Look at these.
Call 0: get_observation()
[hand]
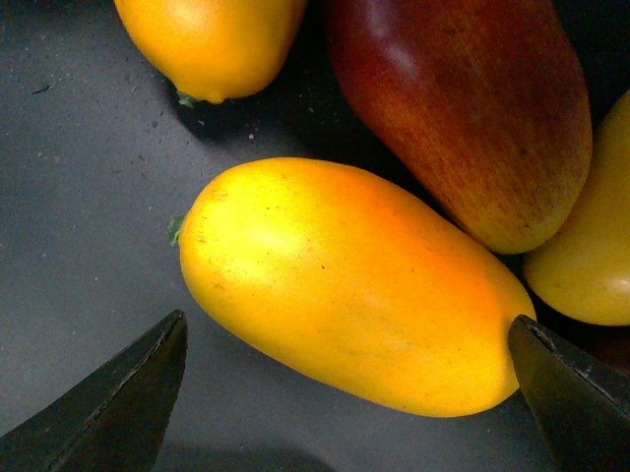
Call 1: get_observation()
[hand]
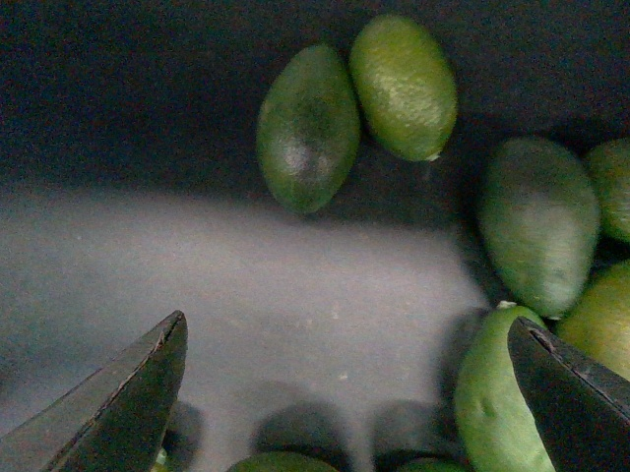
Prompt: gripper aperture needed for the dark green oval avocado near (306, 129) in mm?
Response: The breadth of the dark green oval avocado near (306, 129) is about 56 mm.

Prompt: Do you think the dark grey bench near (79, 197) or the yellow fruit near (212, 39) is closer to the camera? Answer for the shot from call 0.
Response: Weighing the dark grey bench near (79, 197) against the yellow fruit near (212, 39) for camera distance, the nearer is the yellow fruit.

